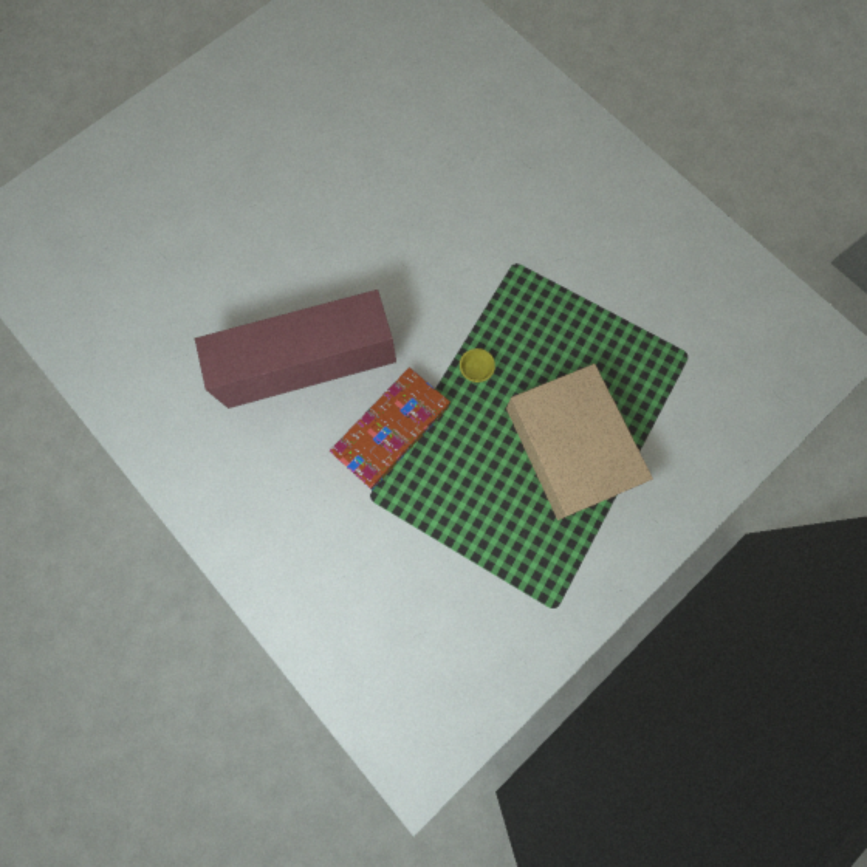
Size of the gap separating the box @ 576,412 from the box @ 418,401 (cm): 8.4 cm
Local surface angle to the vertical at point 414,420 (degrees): 90°
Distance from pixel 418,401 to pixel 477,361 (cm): 11.4 cm
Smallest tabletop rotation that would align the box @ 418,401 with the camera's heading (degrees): 42°
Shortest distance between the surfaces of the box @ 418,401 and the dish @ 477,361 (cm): 4.4 cm
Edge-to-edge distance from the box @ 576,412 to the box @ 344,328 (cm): 17.9 cm
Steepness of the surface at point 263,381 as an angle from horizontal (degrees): 89°
